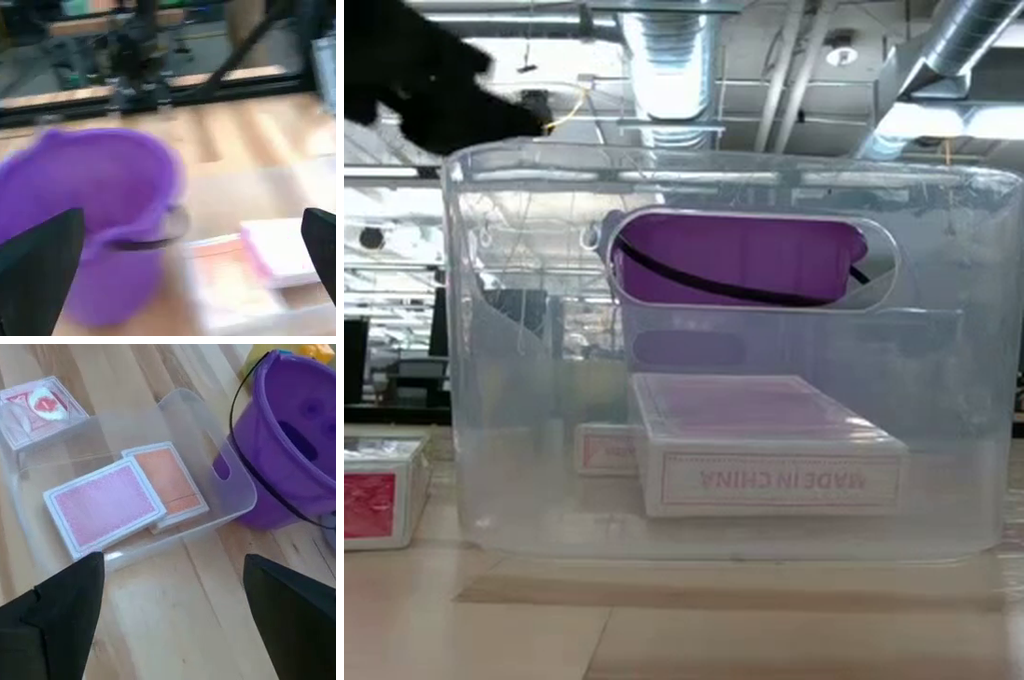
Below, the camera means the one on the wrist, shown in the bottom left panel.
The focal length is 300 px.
the card tray at (67, 458) offset left or right (inches; positive means left)	3.6
gripper advance to level with the card tray at (67, 458) (inches)	8.5
